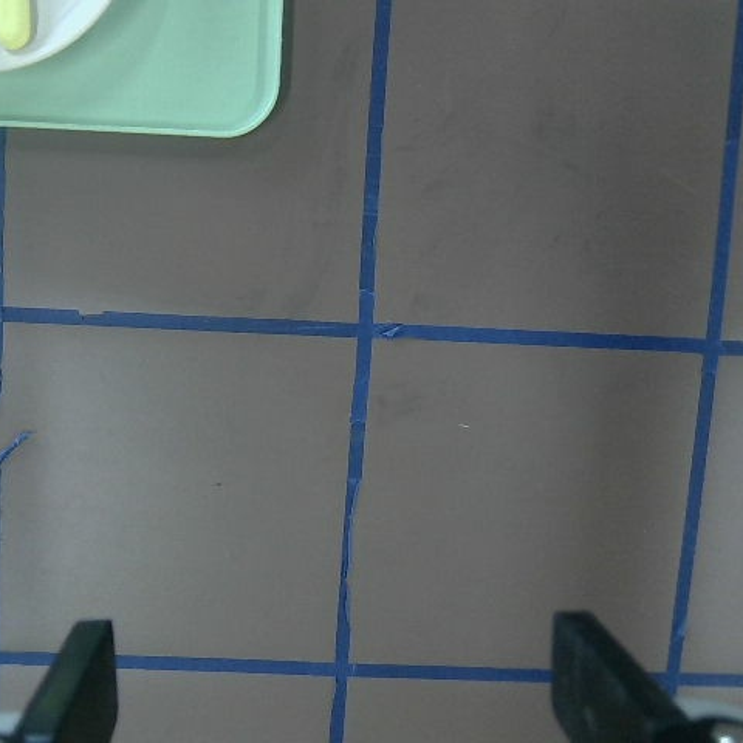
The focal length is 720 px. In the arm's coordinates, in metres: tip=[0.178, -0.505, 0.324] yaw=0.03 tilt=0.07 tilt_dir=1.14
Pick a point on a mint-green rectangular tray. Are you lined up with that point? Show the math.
Mint-green rectangular tray: pixel (164, 65)
Spot straight below the gripper: (283, 440)
Error right in the picture ≈ -0.070 m
Error up in the picture ≈ 0.242 m
Picture right, in the arm's axes = (cos(yaw), sin(yaw)) = (cos(0.03), sin(0.03)) = (1.000, 0.030)
Picture up, in the arm's axes = (-sin(yaw), cos(yaw)) = (-0.030, 1.000)
Move = error right * picture right + error up * picture up = -0.070 * (1.000, 0.030) + 0.242 * (-0.030, 1.000) = (-0.077, 0.240) m
New position = tip + move = (0.178, -0.505) + (-0.077, 0.240) = (0.101, -0.265) m
Length of the move = sqrt((-0.077)^2 + 0.240^2) = 0.252 m
Lined up (within 0.02 m)? 0.252 >= 0.02, so no
